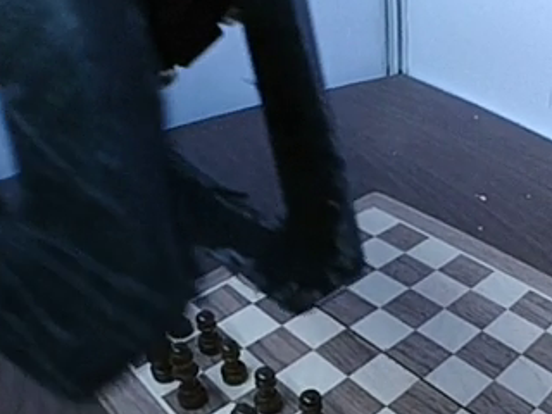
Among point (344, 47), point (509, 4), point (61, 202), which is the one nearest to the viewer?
point (61, 202)

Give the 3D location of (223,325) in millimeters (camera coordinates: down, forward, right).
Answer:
(76, 370, -34)

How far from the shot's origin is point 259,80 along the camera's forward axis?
98 mm

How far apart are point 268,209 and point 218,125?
0.775 ft

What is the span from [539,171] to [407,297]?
29.2cm

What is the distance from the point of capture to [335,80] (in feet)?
2.97

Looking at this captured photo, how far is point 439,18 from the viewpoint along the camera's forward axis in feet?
2.67

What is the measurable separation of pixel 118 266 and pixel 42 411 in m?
0.36

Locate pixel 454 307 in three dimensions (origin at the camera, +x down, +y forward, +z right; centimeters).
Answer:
(6.4, 36.5, 11.7)

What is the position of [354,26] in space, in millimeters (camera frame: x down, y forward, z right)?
(-284, 886, 123)

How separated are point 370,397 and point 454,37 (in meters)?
0.64

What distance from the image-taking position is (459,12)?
774 millimetres

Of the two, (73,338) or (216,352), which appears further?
(216,352)

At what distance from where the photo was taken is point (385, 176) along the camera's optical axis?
0.58 metres

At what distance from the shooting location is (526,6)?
2.167ft

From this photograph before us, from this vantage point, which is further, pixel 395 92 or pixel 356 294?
pixel 395 92

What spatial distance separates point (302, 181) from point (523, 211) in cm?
47.2

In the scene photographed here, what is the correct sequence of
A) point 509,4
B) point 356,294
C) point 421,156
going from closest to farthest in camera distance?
point 356,294, point 421,156, point 509,4

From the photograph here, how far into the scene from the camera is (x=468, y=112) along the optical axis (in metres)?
0.72

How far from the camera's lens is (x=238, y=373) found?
0.32 meters

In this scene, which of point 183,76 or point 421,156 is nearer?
point 421,156

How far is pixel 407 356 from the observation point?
1.082ft

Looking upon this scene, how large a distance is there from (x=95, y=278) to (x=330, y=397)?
0.949 ft
